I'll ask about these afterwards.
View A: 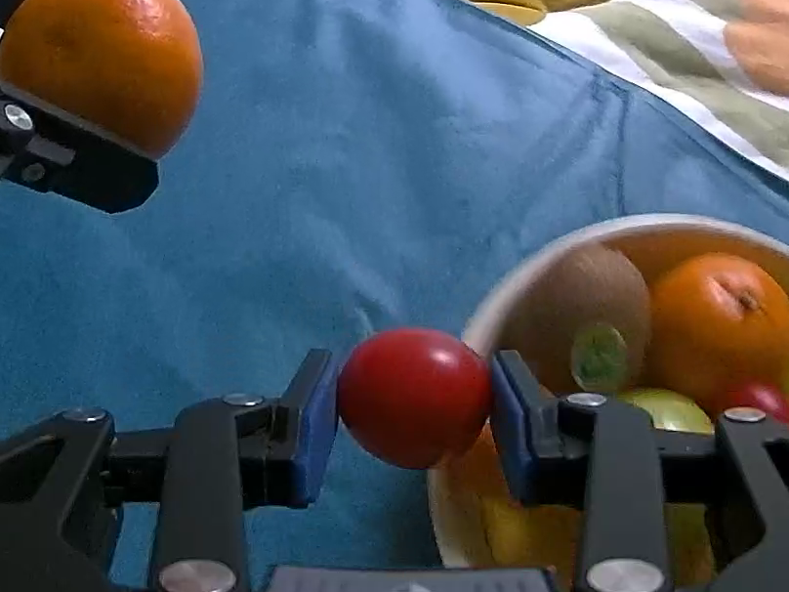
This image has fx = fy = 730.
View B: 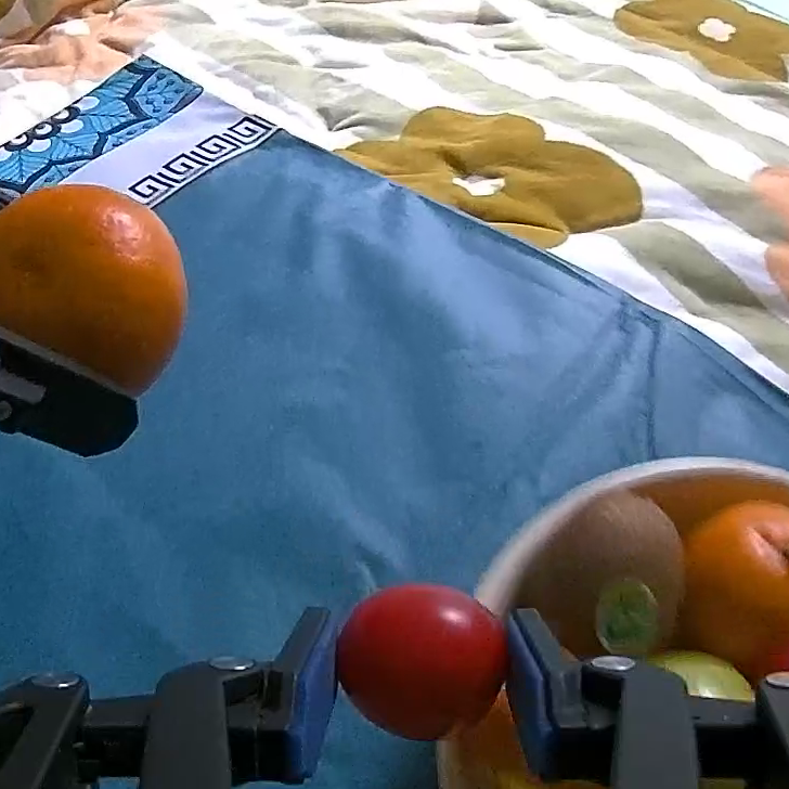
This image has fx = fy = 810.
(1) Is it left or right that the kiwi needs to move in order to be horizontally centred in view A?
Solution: Left.
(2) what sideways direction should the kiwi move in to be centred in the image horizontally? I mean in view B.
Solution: Left.
